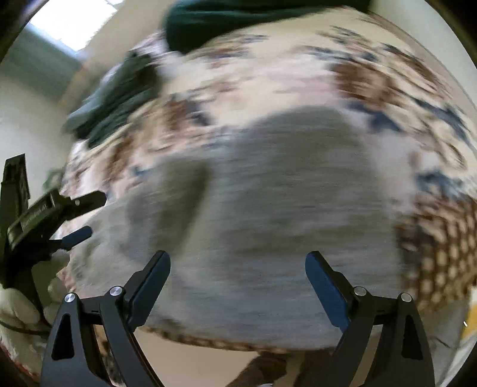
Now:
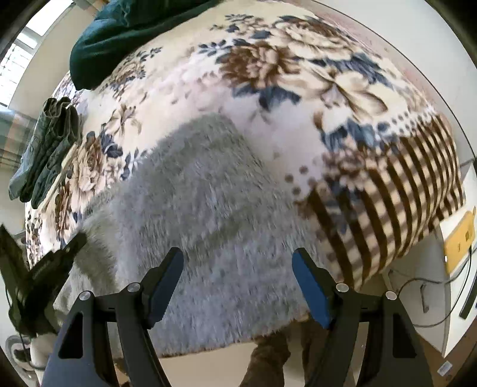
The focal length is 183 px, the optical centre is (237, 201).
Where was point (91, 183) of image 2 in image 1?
[163, 144]
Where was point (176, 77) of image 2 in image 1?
[283, 69]
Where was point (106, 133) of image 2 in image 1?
[193, 100]
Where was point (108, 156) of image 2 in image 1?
[191, 123]
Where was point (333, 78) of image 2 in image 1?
[428, 122]
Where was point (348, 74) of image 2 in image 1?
[441, 124]
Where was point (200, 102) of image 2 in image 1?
[309, 101]
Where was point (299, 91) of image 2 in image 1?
[401, 124]
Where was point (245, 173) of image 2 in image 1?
[359, 186]
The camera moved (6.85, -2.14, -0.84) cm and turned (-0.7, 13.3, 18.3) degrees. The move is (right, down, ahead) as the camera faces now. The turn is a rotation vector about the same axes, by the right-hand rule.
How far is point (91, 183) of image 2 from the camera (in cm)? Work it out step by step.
In image 1: (163, 144)
Lens distortion: too large to triangulate
Depth by eye ≈ 34.3 cm
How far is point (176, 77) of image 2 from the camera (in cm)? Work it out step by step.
In image 1: (283, 69)
Lens distortion: too large to triangulate
Depth by eye ≈ 32.2 cm
